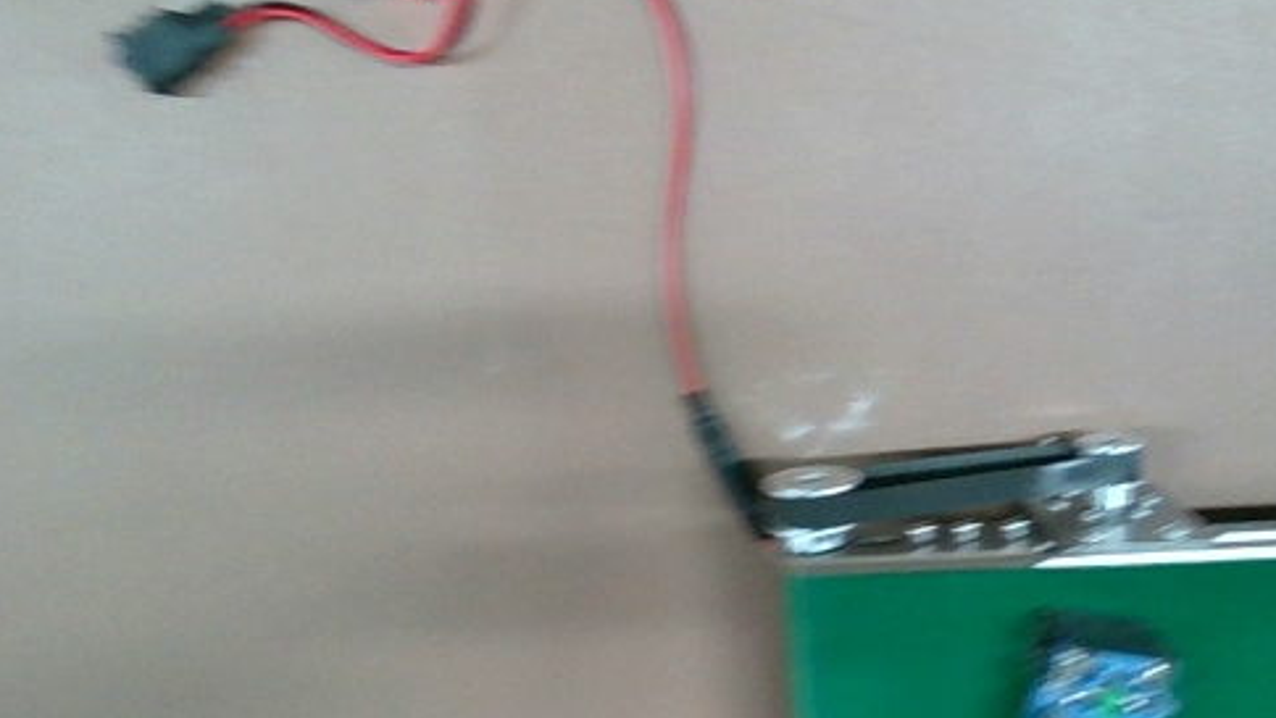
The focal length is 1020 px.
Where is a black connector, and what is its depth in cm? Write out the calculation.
Position in the image: (164, 48)
Edge pixels: (135, 72), (213, 2)
Apparent size = √((213 − 135)² + (72 − 2)²) = 105 px
Real size ≈ 3.5 cm
Distance = focal length × real size / apparent size = 1020 × 3.5 / 105 = 34.0 cm
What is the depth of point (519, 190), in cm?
35.7
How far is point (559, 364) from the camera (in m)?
0.370
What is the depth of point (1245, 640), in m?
0.315
